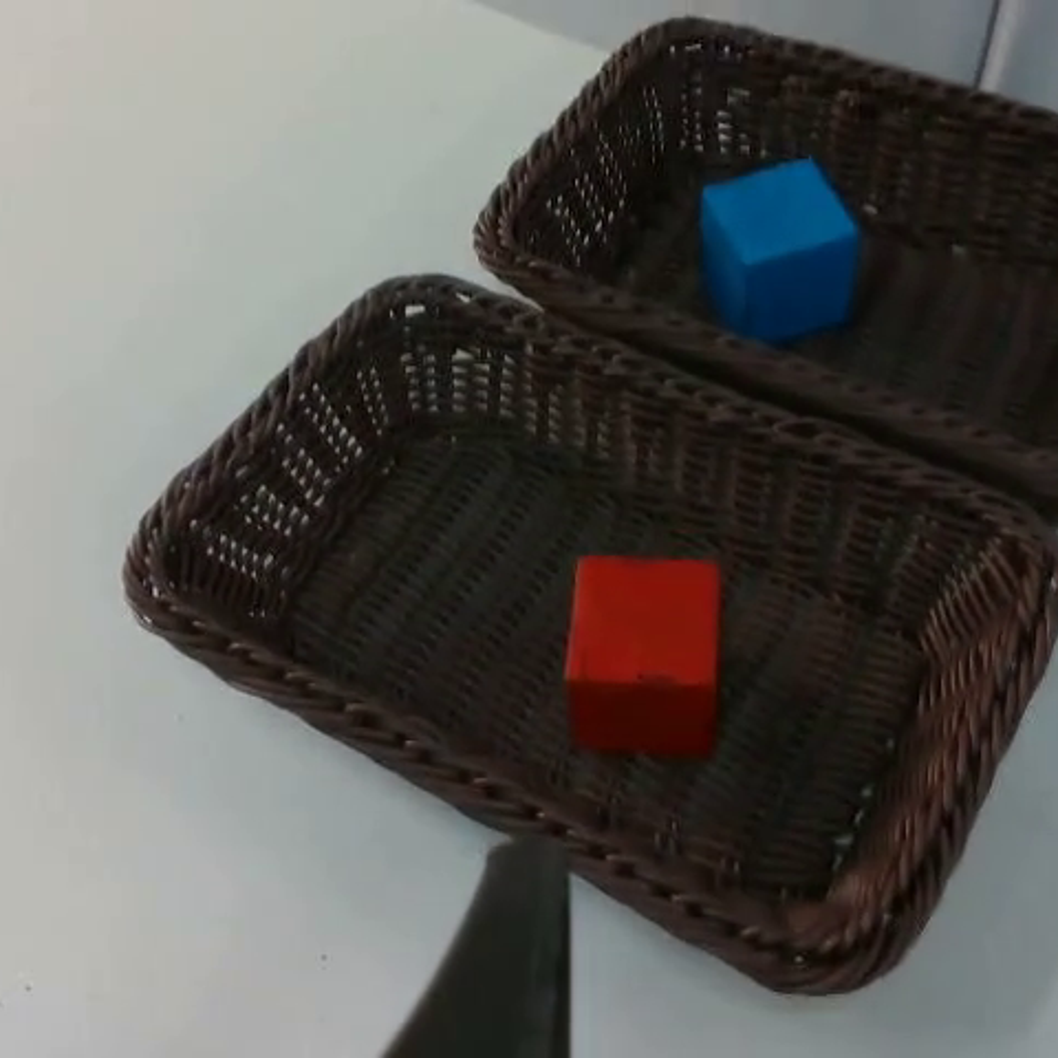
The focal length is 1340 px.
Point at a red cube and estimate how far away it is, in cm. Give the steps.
Location: (644, 655)
Opposite edges: (639, 751), (644, 557)
Size in the image = √((644 - 639)² + (751 - 557)²) = 194 px
True size ≈ 6.7 cm
Depth = focal length · true size / size in the image = 1340 · 6.7 / 194 = 46.3 cm
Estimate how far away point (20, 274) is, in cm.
65.6
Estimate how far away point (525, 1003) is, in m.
0.086
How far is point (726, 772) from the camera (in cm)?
46.4
